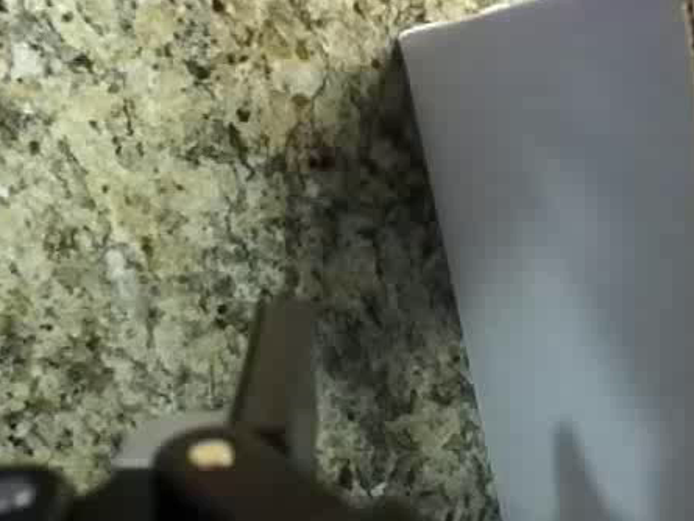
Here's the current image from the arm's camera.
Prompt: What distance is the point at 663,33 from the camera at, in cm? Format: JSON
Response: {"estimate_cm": 21.8}

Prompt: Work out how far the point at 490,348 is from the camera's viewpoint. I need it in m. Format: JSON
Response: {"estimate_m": 0.432}

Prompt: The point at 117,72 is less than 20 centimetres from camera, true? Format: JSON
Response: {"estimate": false}

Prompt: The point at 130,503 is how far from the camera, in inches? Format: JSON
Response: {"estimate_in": 4.6}

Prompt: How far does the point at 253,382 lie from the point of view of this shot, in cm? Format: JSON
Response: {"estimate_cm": 13.4}

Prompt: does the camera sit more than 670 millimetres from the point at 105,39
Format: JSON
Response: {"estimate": false}

